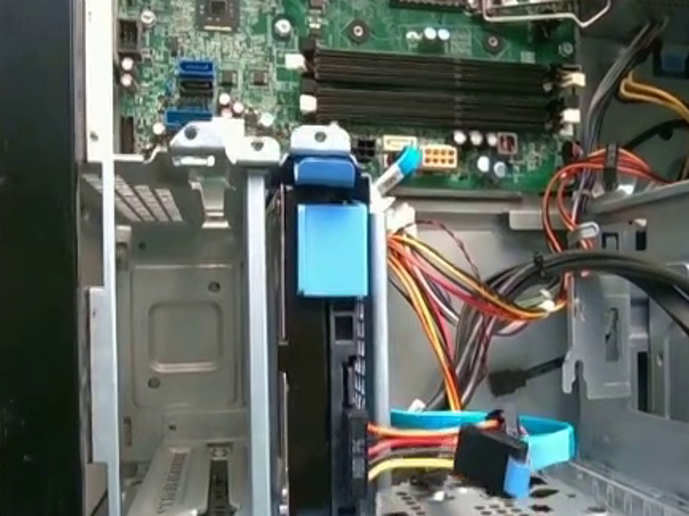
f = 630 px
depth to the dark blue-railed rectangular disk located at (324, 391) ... 18.1 cm
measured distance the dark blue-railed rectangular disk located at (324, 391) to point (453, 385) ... 10.2 cm
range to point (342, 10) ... 33.1 cm
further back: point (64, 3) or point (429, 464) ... point (429, 464)
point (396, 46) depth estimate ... 33.4 cm
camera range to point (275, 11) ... 32.4 cm
